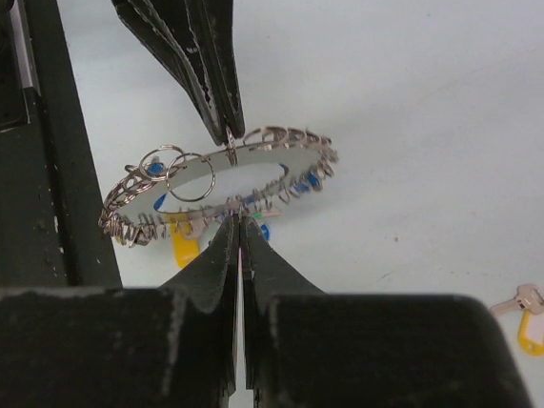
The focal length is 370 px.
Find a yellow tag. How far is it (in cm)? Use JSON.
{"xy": [185, 248], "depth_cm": 33.6}
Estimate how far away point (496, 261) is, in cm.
34.8
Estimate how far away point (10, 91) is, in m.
0.368
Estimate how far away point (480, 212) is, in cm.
36.6
